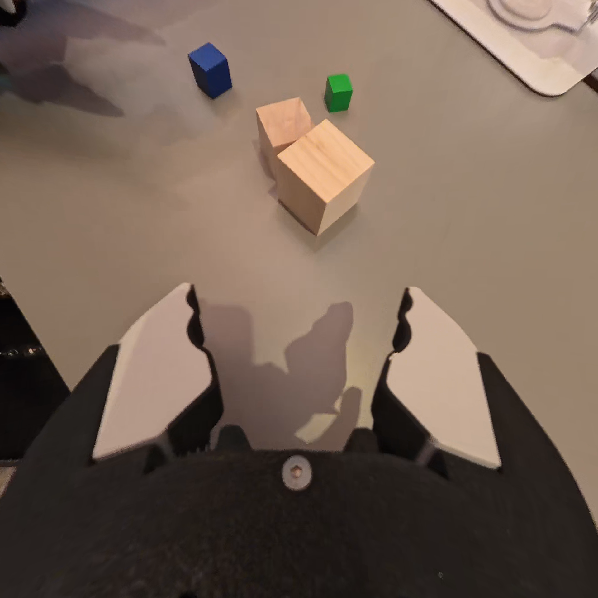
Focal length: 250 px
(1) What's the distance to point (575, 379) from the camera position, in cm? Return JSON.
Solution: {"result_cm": 20.6}
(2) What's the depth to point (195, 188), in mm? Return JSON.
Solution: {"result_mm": 224}
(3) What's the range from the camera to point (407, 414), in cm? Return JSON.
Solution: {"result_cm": 6.4}
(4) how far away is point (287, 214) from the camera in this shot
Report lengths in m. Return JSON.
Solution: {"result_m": 0.224}
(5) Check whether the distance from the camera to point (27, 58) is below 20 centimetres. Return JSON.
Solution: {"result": false}
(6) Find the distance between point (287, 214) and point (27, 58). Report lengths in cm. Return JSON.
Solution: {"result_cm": 29.7}
